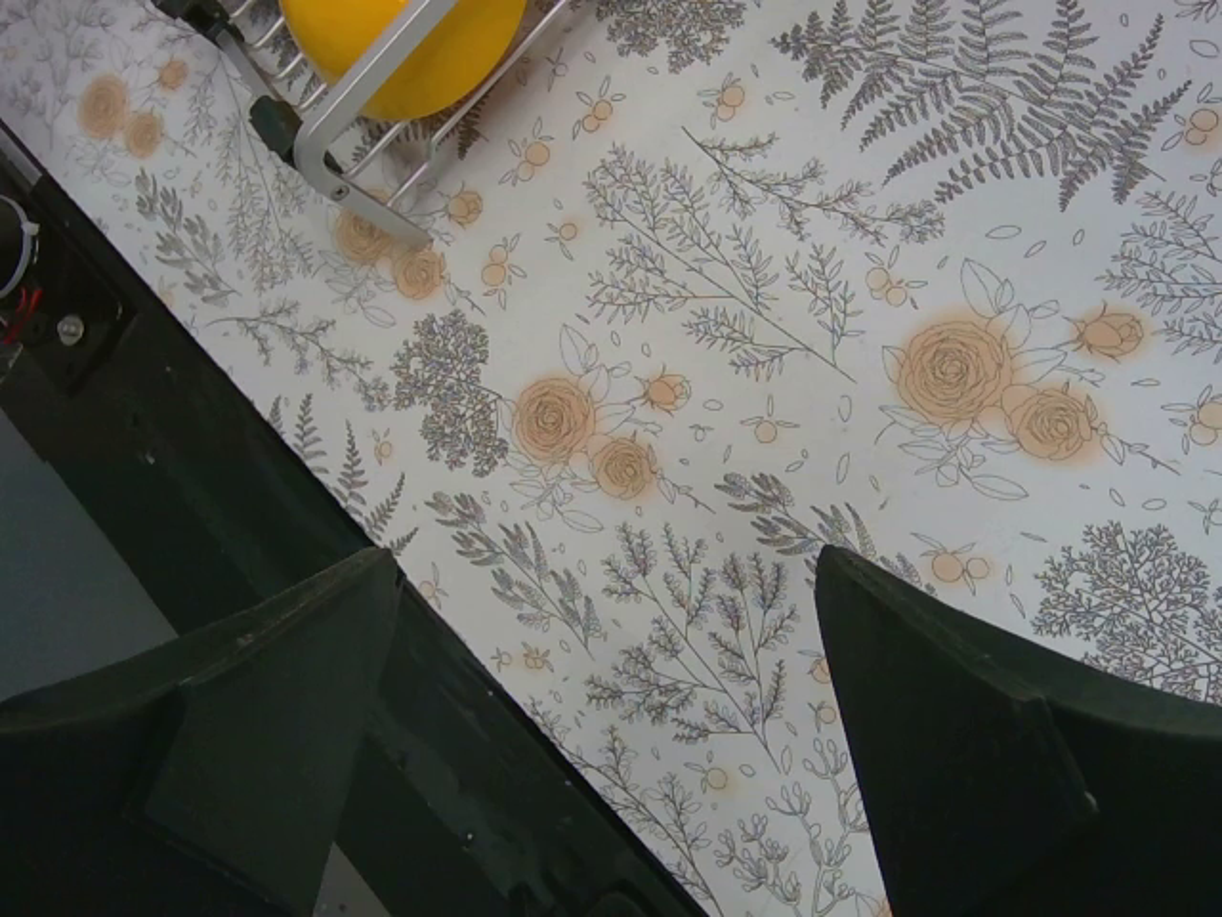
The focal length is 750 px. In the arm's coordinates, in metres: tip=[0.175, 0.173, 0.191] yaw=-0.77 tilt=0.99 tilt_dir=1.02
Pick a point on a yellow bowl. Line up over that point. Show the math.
Yellow bowl: pixel (461, 52)
Going straight down, the gripper lands at: (741, 547)
Offset right in the image ≈ -0.097 m
Offset up in the image ≈ 0.195 m
Image right, in the arm's axes = (cos(yaw), sin(yaw)) = (cos(-0.77), sin(-0.77)) = (0.718, -0.696)
Image up, in the arm's axes = (-sin(yaw), cos(yaw)) = (0.696, 0.718)
Move = offset right · image right + offset up · image up = -0.097 · (0.718, -0.696) + 0.195 · (0.696, 0.718) = (0.066, 0.208) m
Target = tip + move = (0.175, 0.173) + (0.066, 0.208) = (0.241, 0.381) m
Distance to move = √(0.066² + 0.208²) = 0.218 m
Lined up to begin with (within 0.02 m)? 0.218 ≥ 0.02, so no
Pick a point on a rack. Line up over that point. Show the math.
Rack: pixel (298, 132)
Going straight down, the gripper lands at: (741, 547)
Offset right in the image ≈ -0.152 m
Offset up in the image ≈ 0.158 m
Image right, in the arm's axes = (cos(yaw), sin(yaw)) = (cos(-0.77), sin(-0.77)) = (0.718, -0.696)
Image up, in the arm's axes = (-sin(yaw), cos(yaw)) = (0.696, 0.718)
Move = offset right · image right + offset up · image up = -0.152 · (0.718, -0.696) + 0.158 · (0.696, 0.718) = (0.001, 0.219) m
Target = tip + move = (0.175, 0.173) + (0.001, 0.219) = (0.176, 0.392) m
Distance to move = √(0.001² + 0.219²) = 0.219 m
Lined up to begin with (within 0.02 m)? 0.219 ≥ 0.02, so no
